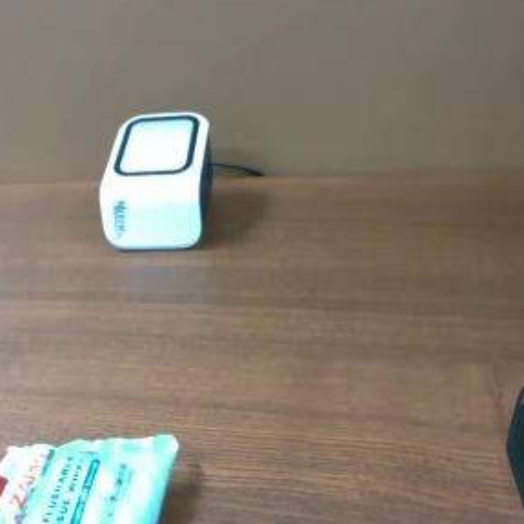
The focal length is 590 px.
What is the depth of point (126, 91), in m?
0.632
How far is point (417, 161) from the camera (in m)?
0.612
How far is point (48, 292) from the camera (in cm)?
47.9
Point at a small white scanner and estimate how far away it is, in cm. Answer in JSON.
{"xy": [155, 181], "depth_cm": 50.8}
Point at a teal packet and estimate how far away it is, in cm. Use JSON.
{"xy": [91, 481], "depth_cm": 27.1}
